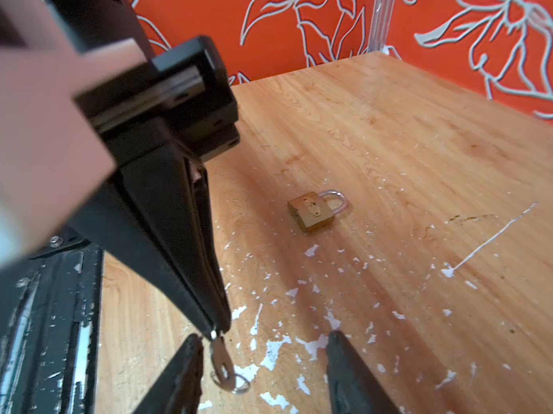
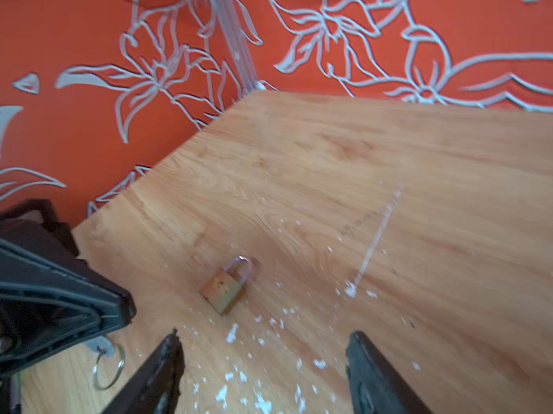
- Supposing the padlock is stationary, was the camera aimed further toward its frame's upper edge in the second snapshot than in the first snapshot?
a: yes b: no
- a
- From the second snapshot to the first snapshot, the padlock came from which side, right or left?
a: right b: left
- b
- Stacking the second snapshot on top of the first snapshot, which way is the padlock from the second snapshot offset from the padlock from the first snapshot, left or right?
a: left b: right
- a
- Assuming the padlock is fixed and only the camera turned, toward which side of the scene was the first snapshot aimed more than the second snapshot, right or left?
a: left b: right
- a
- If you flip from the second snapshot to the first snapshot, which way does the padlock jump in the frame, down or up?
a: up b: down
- a
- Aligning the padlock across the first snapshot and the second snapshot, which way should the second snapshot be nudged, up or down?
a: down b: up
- b
